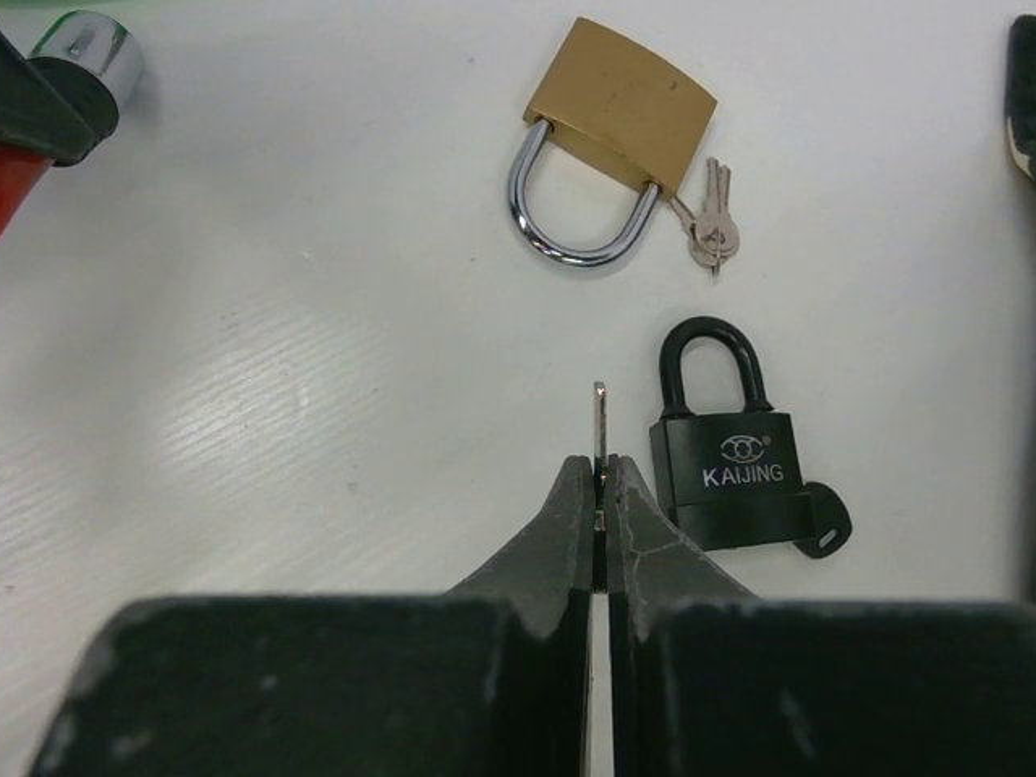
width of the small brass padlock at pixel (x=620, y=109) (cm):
6.5
